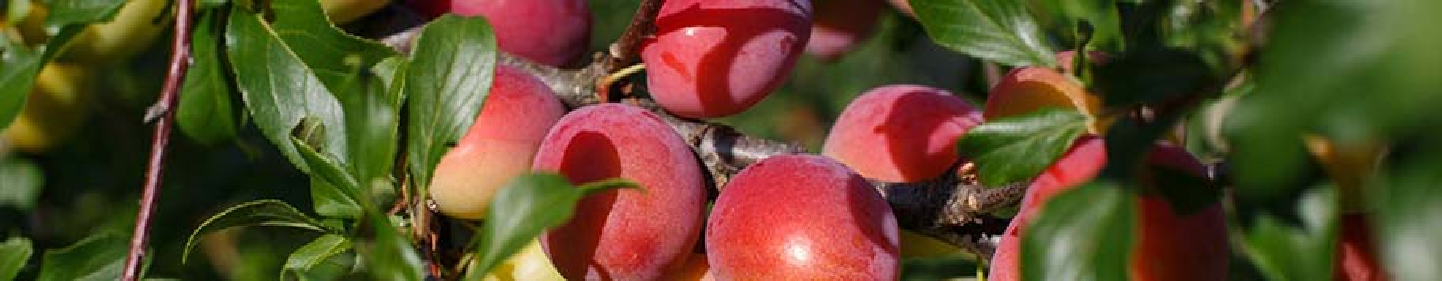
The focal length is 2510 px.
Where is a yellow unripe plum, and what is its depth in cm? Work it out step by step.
Pixel: (495, 144)
Endpoints: (445, 213), (539, 81)
Size in the image = √((539 - 445)² + (213 - 81)²) = 162 px
Physical size ≈ 4.1 cm
Depth = focal length · physical size / size in the image = 2510 · 4.1 / 162 = 63.5 cm
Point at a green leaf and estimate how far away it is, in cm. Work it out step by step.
Pixel: (446, 87)
Endpoints: (418, 182), (467, 18)
Size in the image = √((467 - 418)² + (182 - 18)²) = 171 px
Physical size ≈ 3.9 cm
Depth = focal length · physical size / size in the image = 2510 · 3.9 / 171 = 57.2 cm
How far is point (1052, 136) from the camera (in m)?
0.531
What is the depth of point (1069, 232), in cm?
47.0
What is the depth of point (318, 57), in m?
0.625
